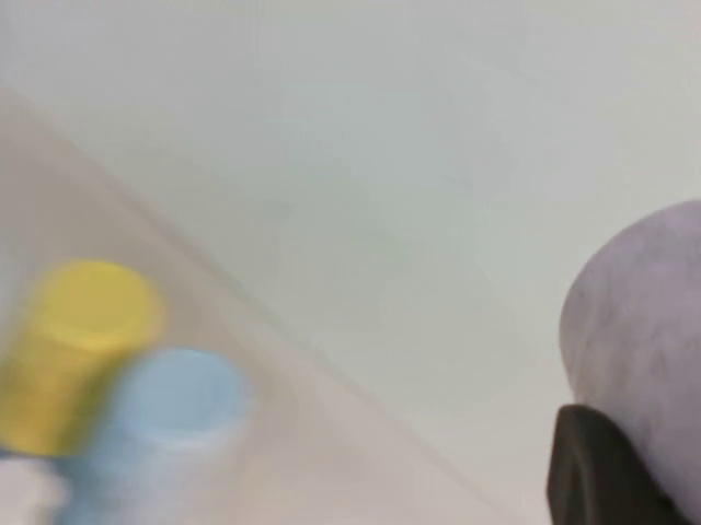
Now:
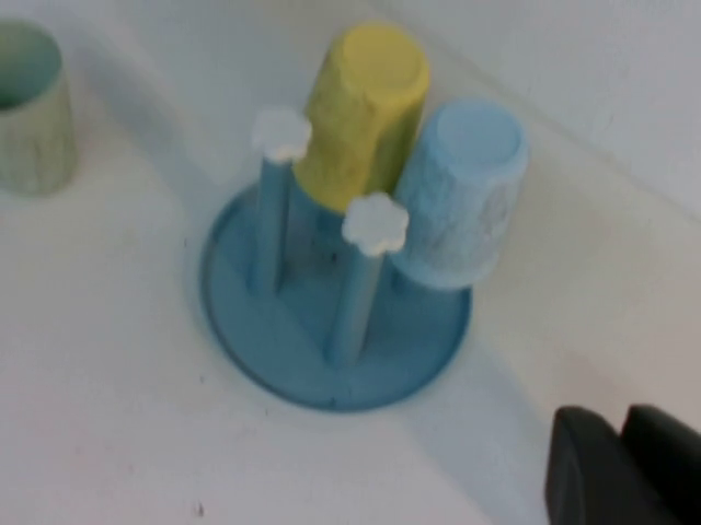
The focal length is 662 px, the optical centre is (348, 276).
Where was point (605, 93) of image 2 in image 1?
[369, 341]
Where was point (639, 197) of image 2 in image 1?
[397, 452]
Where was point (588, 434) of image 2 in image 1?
on the gripper
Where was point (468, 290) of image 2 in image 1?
out of view
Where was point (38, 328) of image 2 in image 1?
out of view
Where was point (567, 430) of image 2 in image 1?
on the gripper
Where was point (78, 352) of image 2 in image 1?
out of view
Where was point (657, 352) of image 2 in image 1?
out of view
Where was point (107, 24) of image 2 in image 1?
out of view
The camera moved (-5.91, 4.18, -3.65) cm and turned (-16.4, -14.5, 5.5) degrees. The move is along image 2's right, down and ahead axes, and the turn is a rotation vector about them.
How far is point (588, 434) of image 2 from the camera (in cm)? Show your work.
Same point in image 1: it moves with the camera, so can't triangulate
Estimated depth: about 10.2 cm
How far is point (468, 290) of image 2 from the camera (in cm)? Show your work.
Same point in image 1: out of view, so can't triangulate
Estimated depth: about 46.3 cm
